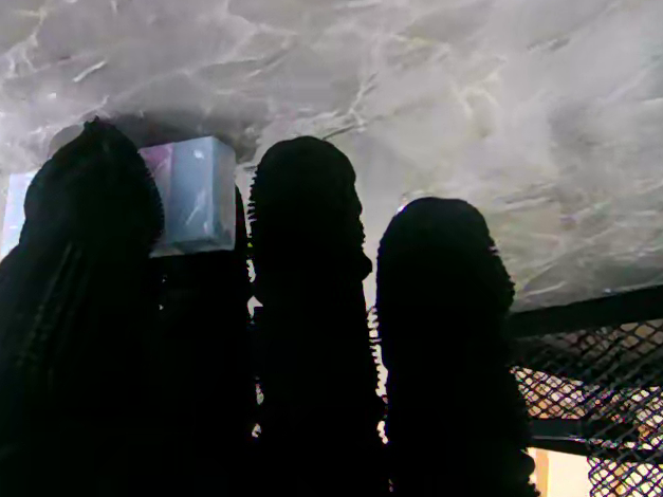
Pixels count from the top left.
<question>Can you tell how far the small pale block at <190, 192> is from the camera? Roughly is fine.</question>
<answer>Estimated at 4 in.</answer>
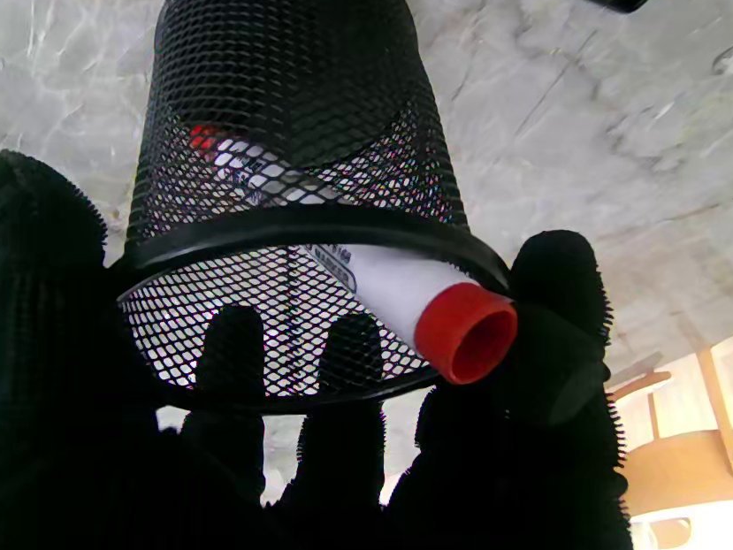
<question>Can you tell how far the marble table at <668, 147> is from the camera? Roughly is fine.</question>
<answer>Estimated at 8 in.</answer>
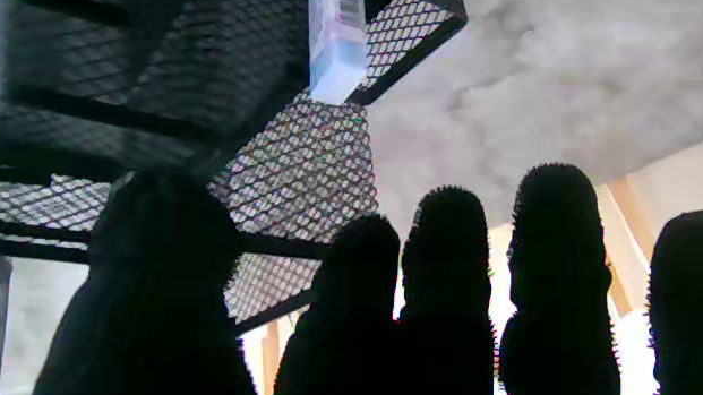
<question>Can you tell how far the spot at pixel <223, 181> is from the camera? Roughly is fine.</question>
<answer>Estimated at 7 in.</answer>
